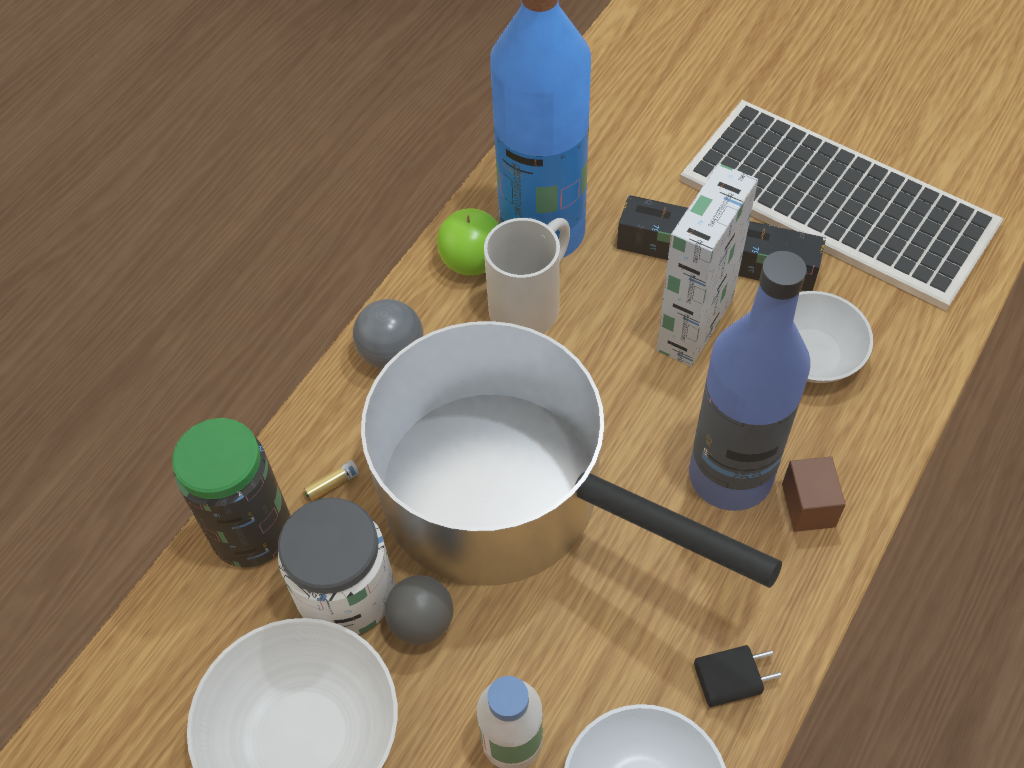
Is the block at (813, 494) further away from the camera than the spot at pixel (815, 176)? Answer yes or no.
no

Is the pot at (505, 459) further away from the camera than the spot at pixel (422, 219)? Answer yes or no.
no

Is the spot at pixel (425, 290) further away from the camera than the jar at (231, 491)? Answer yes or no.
yes

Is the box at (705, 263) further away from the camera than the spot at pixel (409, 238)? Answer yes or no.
no

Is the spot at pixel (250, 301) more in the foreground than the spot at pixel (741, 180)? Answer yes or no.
no

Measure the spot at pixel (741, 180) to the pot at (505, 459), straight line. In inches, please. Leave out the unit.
12.7

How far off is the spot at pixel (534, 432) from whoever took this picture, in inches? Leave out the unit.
44.4

